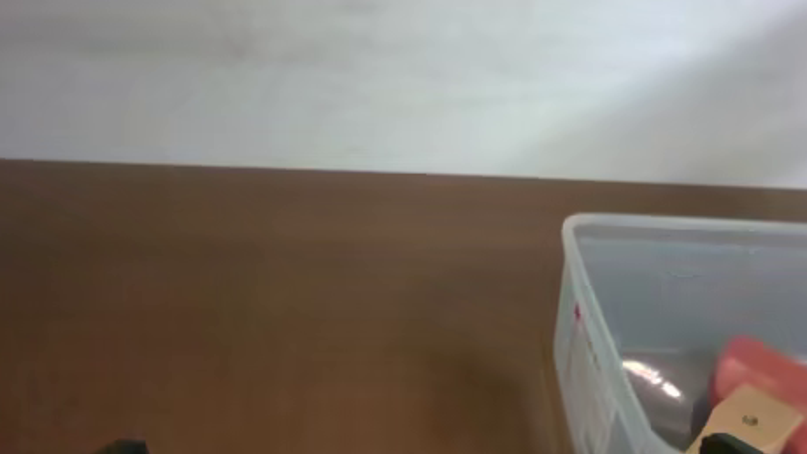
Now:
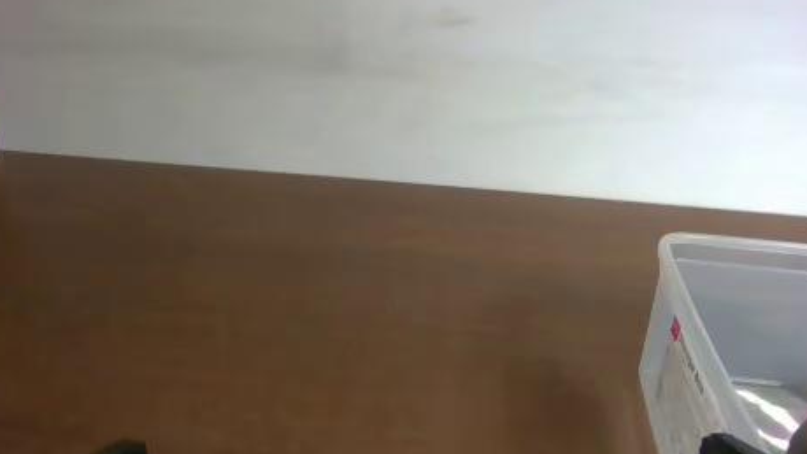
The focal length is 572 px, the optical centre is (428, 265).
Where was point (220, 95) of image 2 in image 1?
[122, 90]
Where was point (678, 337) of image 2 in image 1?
[579, 318]
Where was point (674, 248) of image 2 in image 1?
[577, 229]
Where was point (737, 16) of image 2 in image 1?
out of view
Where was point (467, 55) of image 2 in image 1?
[377, 40]
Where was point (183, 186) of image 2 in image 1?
[89, 188]
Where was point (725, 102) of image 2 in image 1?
[632, 79]
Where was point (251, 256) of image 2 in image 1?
[164, 259]
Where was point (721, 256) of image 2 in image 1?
[622, 236]
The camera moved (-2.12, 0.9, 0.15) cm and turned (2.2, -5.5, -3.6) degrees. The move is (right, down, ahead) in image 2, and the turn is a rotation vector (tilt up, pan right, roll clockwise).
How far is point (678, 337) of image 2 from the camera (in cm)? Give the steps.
Same point in image 1: (579, 318)
Lens distortion: small
With the camera's turn undone = (579, 318) rotated by (-2.2, 5.5, 3.6) degrees = (636, 354)
Parallax in x = 636 - 678 = -42 px
Pixels from centre = 636 - 428 = 208 px
Depth = (focal length * move right - pixels from centre * move ahead) / parallax = (572 * (-2.12) - 208 * 0.15) / (-42) = (-1212.64 - 31.2) / (-42) = -1243.84 / (-42) = 29.6 cm
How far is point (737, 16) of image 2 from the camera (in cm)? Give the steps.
Same point in image 1: out of view, so can't triangulate
Estimated depth: about 51.7 cm
